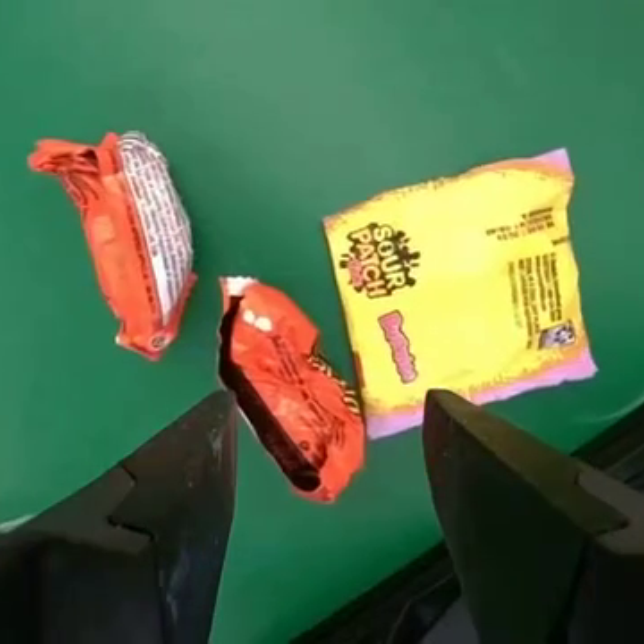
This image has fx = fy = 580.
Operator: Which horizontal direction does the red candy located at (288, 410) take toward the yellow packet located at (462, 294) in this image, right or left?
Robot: Right
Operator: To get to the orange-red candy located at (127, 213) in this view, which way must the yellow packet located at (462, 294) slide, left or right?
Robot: Left
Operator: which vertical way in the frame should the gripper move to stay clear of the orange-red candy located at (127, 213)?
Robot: Down
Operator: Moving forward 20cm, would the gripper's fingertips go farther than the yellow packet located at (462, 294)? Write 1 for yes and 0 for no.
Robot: 1
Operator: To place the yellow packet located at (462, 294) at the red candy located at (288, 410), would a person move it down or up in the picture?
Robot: Down
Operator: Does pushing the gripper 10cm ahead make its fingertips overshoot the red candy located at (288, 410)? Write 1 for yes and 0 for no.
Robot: 1
